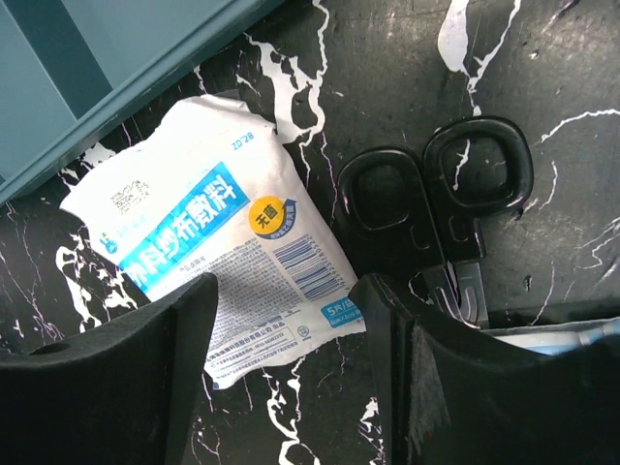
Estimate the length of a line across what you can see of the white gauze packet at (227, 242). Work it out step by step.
Real size ~ 10.5 cm
Edge pixels: (146, 140), (312, 349)
Size in pixels = sqrt((312 - 146)**2 + (349 - 140)**2) = 267 px
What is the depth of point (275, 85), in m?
0.135
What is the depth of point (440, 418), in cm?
6.7
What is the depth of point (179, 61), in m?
0.115
